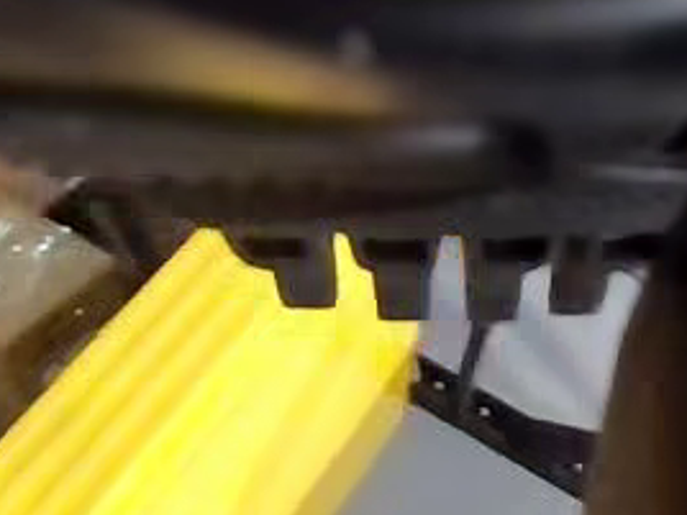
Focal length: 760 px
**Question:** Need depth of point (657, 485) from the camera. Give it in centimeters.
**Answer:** 5.0 cm

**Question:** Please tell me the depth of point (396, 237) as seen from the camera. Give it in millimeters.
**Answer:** 84 mm

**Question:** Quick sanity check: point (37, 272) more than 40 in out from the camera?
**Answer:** no

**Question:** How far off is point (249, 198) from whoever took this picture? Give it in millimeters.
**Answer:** 76 mm

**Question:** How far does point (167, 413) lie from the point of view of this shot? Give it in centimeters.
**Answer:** 27.2 cm

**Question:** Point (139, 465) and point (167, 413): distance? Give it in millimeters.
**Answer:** 20 mm

